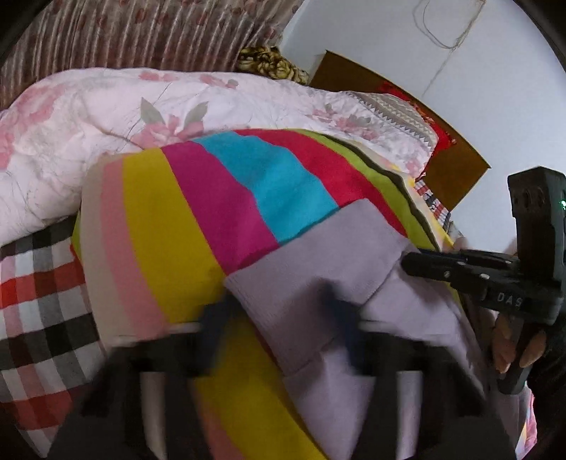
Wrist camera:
Operator: Tell me: the striped blanket located at (198, 212) or pixel (311, 203), which is nearer the camera?
A) pixel (311, 203) B) the striped blanket located at (198, 212)
Robot: B)
Operator: Along the viewing direction, how far away is pixel (158, 169)?
A) 15.6 cm B) 33.4 cm
Robot: A)
Operator: Which is nearest the camera out of pixel (409, 179) and pixel (427, 283)?
A) pixel (427, 283) B) pixel (409, 179)
Robot: A)
Operator: Need depth of pixel (324, 86) from the camera.
A) 450.8 cm B) 255.1 cm C) 144.3 cm
Robot: C)
Operator: Depth of pixel (284, 54) from the viewer?
A) 76.6 cm B) 219.5 cm C) 108.8 cm D) 154.5 cm
Robot: D)
Operator: Quick one: depth of pixel (244, 202)?
A) 14.4 cm B) 28.5 cm C) 3.7 cm D) 7.3 cm
Robot: A)
Operator: How much distance lies between the striped blanket located at (198, 212) and pixel (284, 54), point to point?
A) 386.8 cm B) 218.6 cm C) 123.6 cm
Robot: B)
